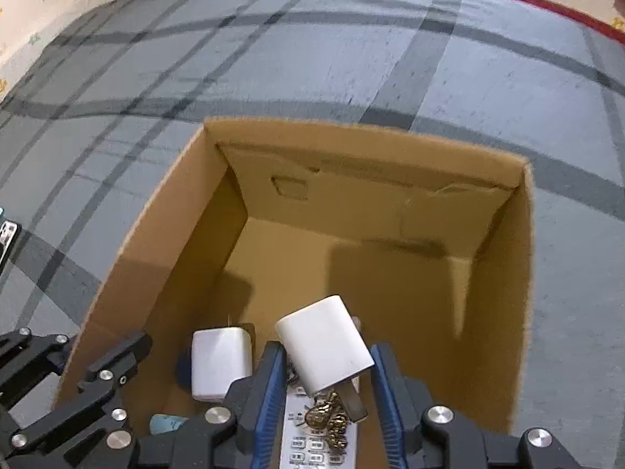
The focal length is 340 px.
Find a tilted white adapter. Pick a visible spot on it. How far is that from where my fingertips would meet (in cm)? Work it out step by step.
Where the fingertips would meet: at (331, 357), depth ≈ 12.9 cm
Tilted white adapter: at (324, 344), depth ≈ 11.5 cm
Forward = object depth - fingertip depth = 11.5 - 12.9 = -1.4 cm
Right of the fingertips ≈ -0.3 cm
Down from the fingertips ≈ -0.9 cm
Straight-line distance = √(forward² + right² + down²) = √((-1.4)² + (-0.3)² + (-0.9)²) = 1.7 cm
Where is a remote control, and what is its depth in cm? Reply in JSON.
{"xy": [315, 465], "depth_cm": 17.9}
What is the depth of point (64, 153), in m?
0.425
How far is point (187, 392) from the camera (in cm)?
23.3
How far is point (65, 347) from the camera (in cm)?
14.2
